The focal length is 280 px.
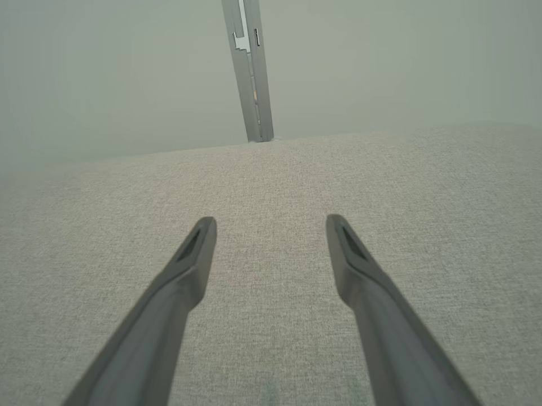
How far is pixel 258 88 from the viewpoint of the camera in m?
0.691

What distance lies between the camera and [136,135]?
0.749 meters

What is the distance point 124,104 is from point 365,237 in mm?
711

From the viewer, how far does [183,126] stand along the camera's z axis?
737mm

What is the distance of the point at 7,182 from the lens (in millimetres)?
452

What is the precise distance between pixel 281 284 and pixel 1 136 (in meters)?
0.972

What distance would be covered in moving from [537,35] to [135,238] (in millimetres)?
916

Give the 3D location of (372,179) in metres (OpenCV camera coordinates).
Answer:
(0.112, -0.025, 0.310)

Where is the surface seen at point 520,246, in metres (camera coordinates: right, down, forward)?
(0.197, 0.034, 0.221)

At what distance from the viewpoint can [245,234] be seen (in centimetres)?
25.9

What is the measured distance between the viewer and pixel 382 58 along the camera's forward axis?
0.652m

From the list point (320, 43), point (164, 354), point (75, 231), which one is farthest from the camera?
point (320, 43)

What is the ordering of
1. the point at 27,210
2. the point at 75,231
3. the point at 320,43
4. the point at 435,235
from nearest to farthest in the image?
the point at 435,235, the point at 75,231, the point at 27,210, the point at 320,43

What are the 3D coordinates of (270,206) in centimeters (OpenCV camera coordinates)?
(-0.1, 0.4, 28.9)

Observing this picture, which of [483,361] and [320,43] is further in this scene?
[320,43]

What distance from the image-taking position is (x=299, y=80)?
68.0cm

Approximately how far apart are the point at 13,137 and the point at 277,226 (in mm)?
903

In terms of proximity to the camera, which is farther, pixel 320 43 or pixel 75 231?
pixel 320 43

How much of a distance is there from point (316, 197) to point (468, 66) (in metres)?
0.640

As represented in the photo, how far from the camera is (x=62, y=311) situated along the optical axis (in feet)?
0.705

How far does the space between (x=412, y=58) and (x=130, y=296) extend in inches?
29.26

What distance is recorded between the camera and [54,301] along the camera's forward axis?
22.3cm
